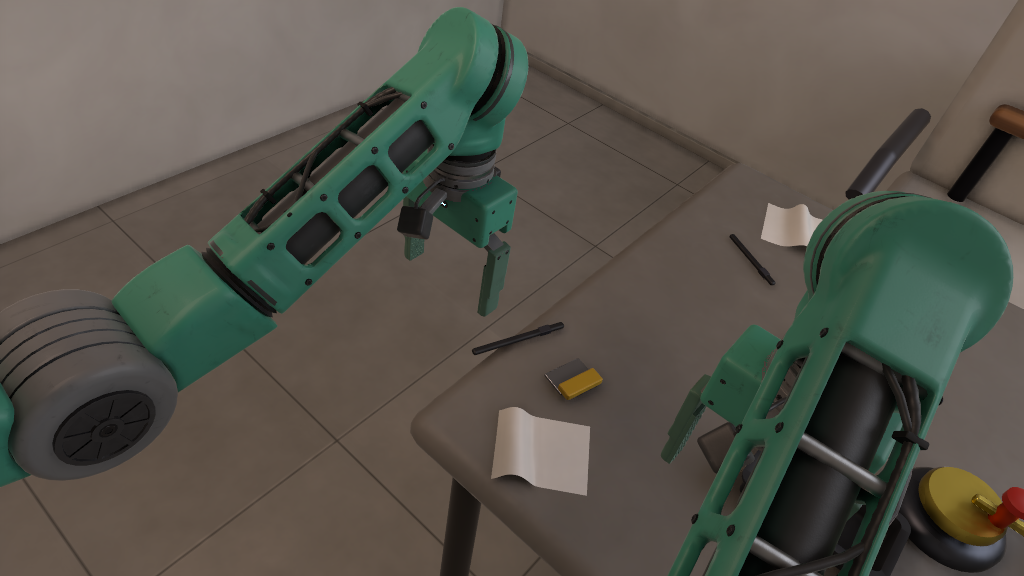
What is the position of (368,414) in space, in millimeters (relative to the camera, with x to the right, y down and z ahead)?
(-370, 326, 1718)

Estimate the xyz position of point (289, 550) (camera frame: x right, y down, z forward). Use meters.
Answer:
(-0.485, 0.572, 1.454)

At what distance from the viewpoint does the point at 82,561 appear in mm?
1387

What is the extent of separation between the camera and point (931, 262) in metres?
0.33

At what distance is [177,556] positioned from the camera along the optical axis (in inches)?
55.79

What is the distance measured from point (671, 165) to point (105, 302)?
2475mm

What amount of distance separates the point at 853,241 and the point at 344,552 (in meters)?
1.39

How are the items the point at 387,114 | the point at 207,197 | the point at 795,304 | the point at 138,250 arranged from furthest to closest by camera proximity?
the point at 207,197, the point at 138,250, the point at 795,304, the point at 387,114

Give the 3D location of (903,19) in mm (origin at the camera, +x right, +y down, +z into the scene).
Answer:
(1223, -839, 2084)

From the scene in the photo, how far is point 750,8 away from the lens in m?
2.38

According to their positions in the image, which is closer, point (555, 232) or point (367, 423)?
point (367, 423)

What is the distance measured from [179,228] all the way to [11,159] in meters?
0.46

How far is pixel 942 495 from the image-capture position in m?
0.82

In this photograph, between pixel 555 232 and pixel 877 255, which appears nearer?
pixel 877 255

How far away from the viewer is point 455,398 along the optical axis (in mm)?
889

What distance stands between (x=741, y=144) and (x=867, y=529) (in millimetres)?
2560

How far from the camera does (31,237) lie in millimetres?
2005

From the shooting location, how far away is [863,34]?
2.18 m

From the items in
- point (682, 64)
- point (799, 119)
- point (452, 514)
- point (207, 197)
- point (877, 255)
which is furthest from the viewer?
point (682, 64)

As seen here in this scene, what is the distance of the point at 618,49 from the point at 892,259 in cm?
269.4

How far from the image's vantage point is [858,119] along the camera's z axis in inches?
91.10

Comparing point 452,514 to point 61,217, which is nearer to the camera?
point 452,514

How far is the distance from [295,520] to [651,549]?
1.00m
